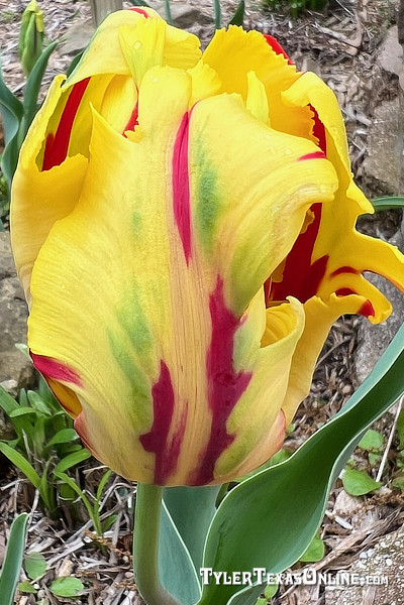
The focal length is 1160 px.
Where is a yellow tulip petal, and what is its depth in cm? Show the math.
Position in the image: (116, 55)
Edge pixels: (84, 53), (196, 37)
Apparent size = √((196 - 84)² + (53 - 37)²) = 113 px
Physical size ≈ 1.7 cm
Distance from the camera = focal length × physical size / apparent size = 1160 × 1.7 / 113 = 17.5 cm
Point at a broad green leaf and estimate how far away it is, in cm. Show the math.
Position in the image: (189, 517)
Edge pixels: (188, 487), (198, 568)
Apparent size = √((198 - 188)² + (568 - 487)²) = 82 px
Physical size ≈ 1.6 cm
Distance from the camera = focal length × physical size / apparent size = 1160 × 1.6 / 82 = 22.6 cm
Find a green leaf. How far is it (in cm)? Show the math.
Position in the image: (33, 90)
Edge pixels: (19, 143), (52, 42)
Apparent size = √((52 - 19)² + (143 - 42)²) = 106 px
Physical size ≈ 3.7 cm
Distance from the camera = focal length × physical size / apparent size = 1160 × 3.7 / 106 = 40.5 cm
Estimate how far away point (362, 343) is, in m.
0.451
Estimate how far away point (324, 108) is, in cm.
17.2
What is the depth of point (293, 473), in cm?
20.4
